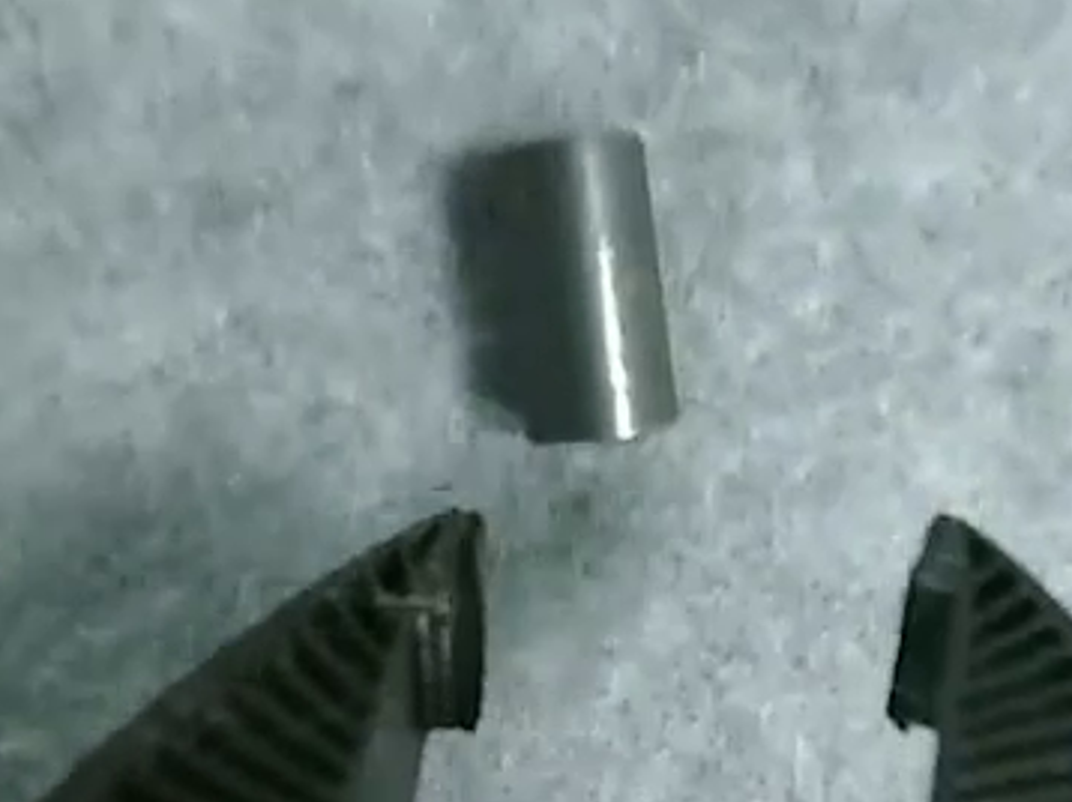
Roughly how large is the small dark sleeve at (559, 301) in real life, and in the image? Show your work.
True span ~ 3.4 cm
Edge pixels: (538, 138), (578, 441)
Span in pixels = sqrt((578 - 538)**2 + (441 - 138)**2) = 306 px
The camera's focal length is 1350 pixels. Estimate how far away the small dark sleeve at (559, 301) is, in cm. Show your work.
Distance = focal length * true span / span in pixels = 1350 * 3.4 / 306 = 15.0 cm
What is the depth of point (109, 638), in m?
0.162
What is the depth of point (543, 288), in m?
0.150
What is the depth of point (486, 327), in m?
0.161
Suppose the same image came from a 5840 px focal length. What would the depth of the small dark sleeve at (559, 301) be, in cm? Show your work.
Distance = focal length * true span / span in pixels = 5840 * 3.4 / 306 = 64.9 cm
